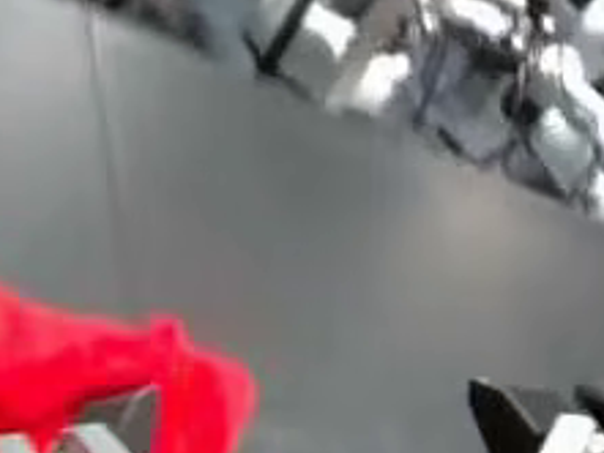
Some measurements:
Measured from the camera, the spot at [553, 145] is 203.0 cm away.
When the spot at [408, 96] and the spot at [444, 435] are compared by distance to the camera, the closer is the spot at [444, 435].
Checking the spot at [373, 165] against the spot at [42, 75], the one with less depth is the spot at [42, 75].
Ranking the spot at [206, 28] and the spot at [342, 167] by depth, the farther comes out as the spot at [206, 28].
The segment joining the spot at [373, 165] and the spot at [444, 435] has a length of 25.9 cm.
